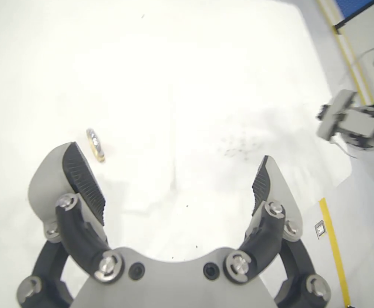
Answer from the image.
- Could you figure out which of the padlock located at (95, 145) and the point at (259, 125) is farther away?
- The point at (259, 125)
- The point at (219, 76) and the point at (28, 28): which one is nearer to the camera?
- The point at (28, 28)
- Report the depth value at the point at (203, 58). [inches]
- 14.0 in
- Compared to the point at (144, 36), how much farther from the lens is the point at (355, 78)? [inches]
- 74.3 in
